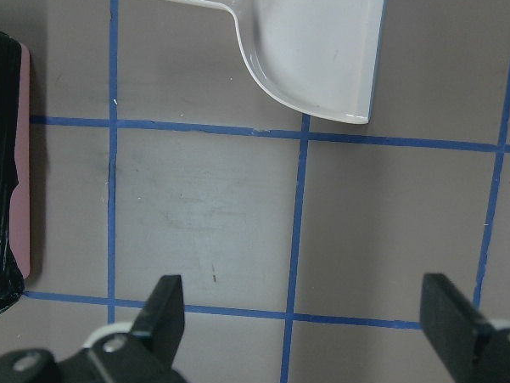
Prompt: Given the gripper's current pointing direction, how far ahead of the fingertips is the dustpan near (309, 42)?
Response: About 34.8 centimetres along the axis.

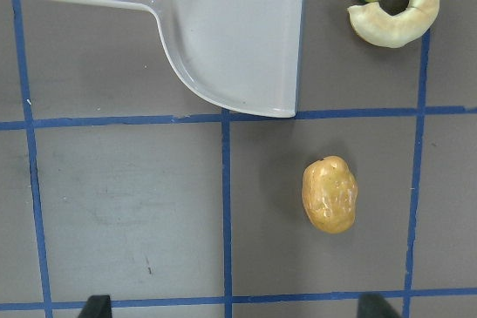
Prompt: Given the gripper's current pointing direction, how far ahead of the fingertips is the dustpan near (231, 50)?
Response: About 36.0 centimetres along the axis.

